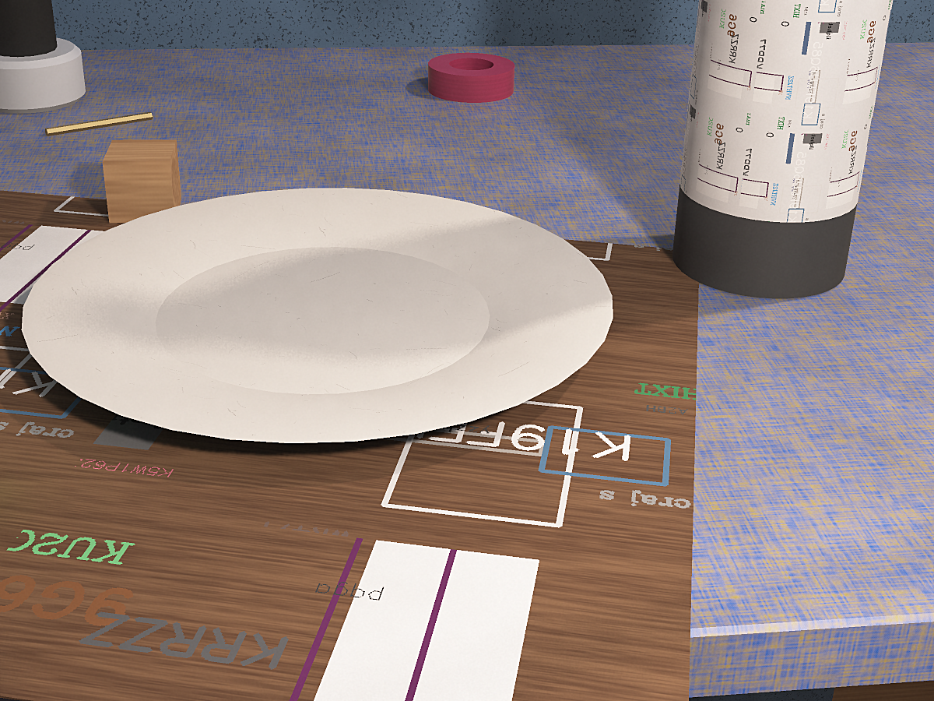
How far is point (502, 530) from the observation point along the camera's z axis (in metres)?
0.456

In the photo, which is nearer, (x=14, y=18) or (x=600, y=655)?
(x=600, y=655)

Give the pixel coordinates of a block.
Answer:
[141, 178]

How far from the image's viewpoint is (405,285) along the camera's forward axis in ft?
2.054

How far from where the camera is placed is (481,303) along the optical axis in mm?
610

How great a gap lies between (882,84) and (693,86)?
0.412m

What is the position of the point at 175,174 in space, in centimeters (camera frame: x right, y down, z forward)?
(-15.9, -9.6, 70.7)

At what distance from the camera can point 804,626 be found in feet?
1.368

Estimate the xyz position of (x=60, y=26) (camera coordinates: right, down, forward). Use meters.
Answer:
(-0.314, -0.250, 0.997)

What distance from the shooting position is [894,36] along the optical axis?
3.558ft

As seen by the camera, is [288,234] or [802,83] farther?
[288,234]

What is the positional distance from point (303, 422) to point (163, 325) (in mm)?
122

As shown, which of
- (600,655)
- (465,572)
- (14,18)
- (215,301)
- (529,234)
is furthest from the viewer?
(14,18)

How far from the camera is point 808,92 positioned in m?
0.584

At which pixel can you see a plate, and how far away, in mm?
[317,315], 595 mm

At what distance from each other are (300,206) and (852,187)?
0.929 ft

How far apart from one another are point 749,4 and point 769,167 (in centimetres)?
7.5

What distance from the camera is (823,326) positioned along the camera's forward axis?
23.92 inches

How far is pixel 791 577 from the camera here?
43.8cm
